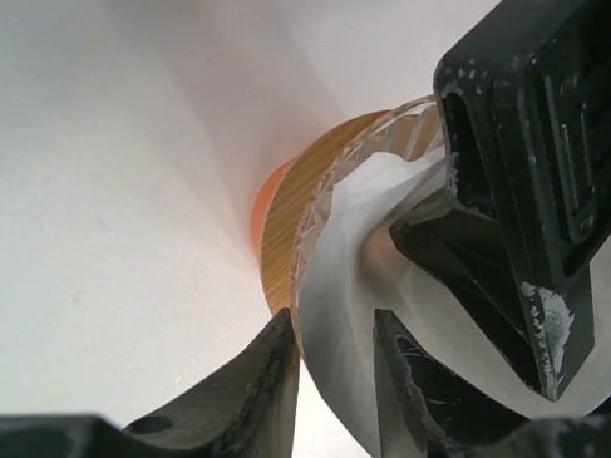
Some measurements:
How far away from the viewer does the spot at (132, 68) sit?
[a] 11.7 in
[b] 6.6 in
a
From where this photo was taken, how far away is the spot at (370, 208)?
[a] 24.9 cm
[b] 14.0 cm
b
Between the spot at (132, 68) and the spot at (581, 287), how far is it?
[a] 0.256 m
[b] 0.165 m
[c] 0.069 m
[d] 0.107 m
a
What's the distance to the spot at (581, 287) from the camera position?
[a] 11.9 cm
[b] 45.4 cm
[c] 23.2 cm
a
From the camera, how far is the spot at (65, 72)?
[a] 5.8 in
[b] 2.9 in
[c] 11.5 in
c
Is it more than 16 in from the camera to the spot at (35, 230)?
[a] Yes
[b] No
b
